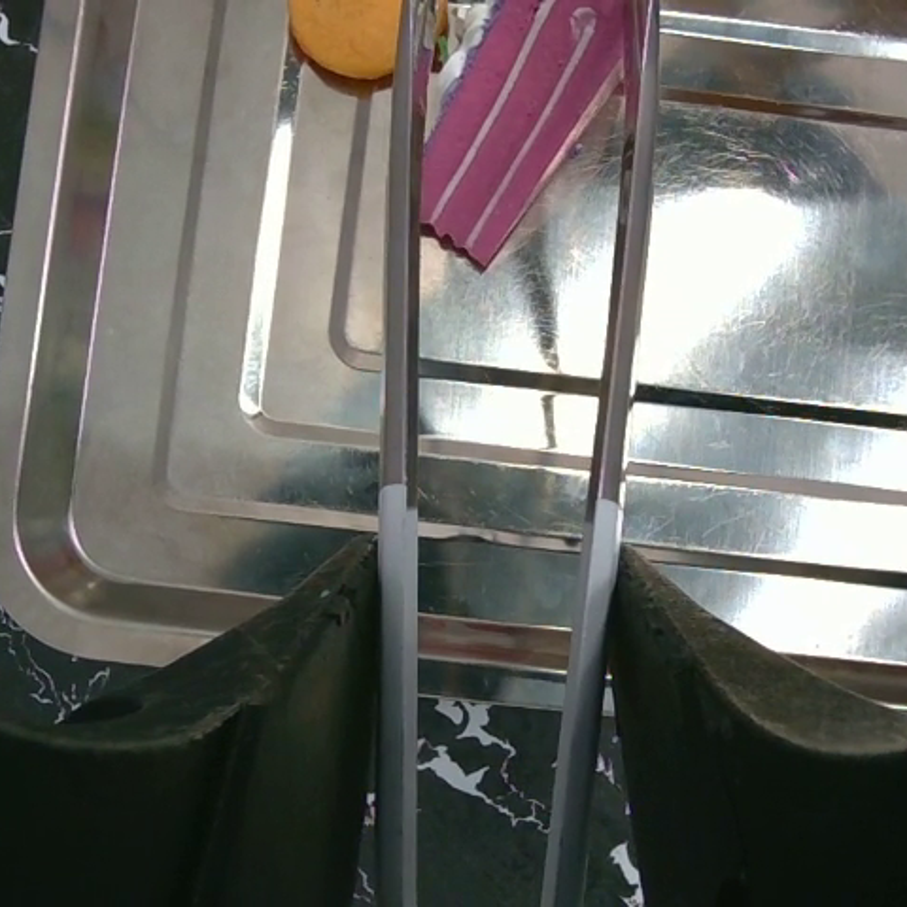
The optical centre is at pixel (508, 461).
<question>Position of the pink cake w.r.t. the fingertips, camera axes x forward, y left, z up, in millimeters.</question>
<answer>(74, -12, 125)</answer>
